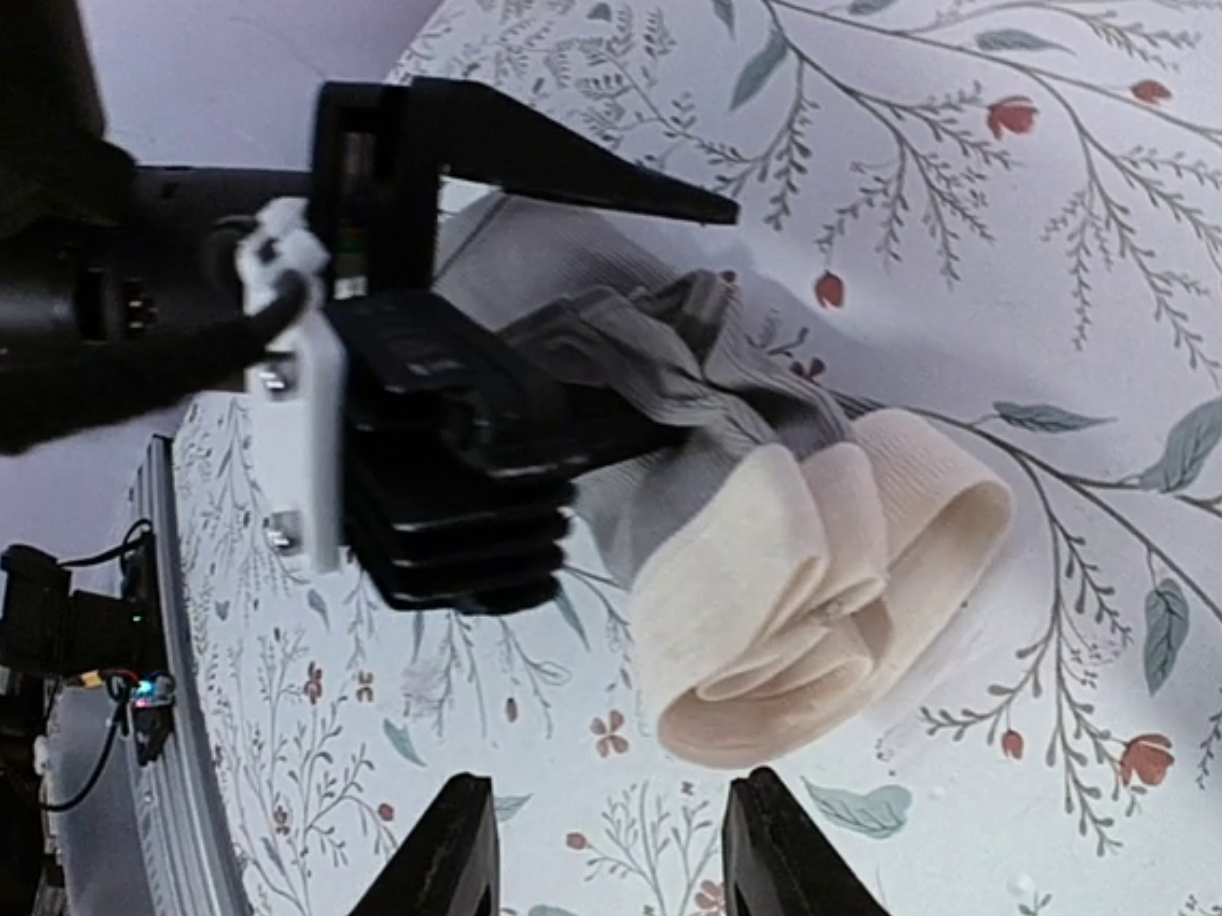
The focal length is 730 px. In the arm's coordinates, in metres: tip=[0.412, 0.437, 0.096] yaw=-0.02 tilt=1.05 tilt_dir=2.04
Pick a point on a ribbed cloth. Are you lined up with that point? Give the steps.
Ribbed cloth: pixel (796, 548)
Where the gripper would land if lowered vertically: (843, 760)
Error right in the image ~ 0.018 m (measured in the arm's xy plane; from this camera angle, the point appears left of the landing spot)
Error up in the image ~ 0.038 m
Image right, in the arm's axes = (cos(yaw), sin(yaw)) = (cos(-0.02), sin(-0.02)) = (1.000, -0.020)
Image up, in the arm's axes = (-sin(yaw), cos(yaw)) = (0.020, 1.000)
Move = error right * image right + error up * image up = 0.018 * (1.000, -0.020) + 0.038 * (0.020, 1.000) = (0.019, 0.038) m
Goal = tip + move = (0.412, 0.437) + (0.019, 0.038) = (0.431, 0.475) m
Length of the move = sqrt(0.019**2 + 0.038**2) = 0.042 m
Lined up (within 0.02 m)? 0.042 >= 0.02, so no
